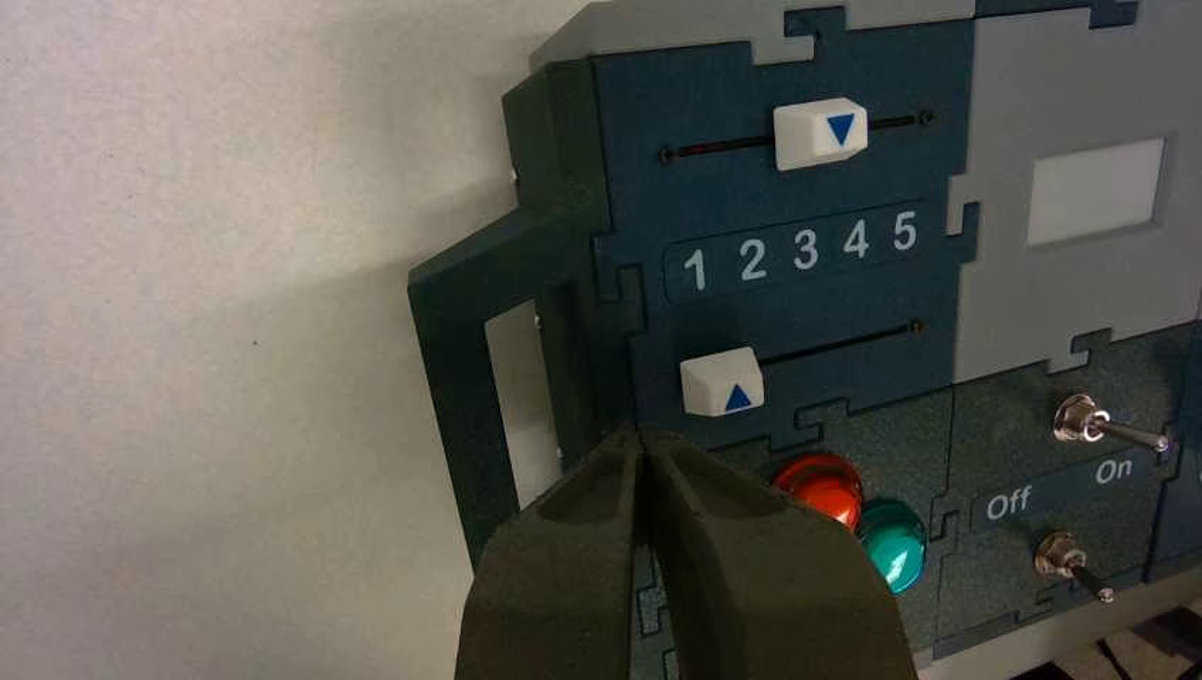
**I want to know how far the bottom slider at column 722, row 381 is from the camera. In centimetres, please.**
Depth: 14 cm.

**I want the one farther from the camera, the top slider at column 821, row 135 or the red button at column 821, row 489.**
Looks like the red button.

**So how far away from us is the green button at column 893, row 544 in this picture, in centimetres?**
Around 18 cm.

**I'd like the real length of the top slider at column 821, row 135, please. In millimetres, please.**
20 mm end to end.

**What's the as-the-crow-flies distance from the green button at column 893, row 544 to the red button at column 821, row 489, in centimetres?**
Close to 3 cm.

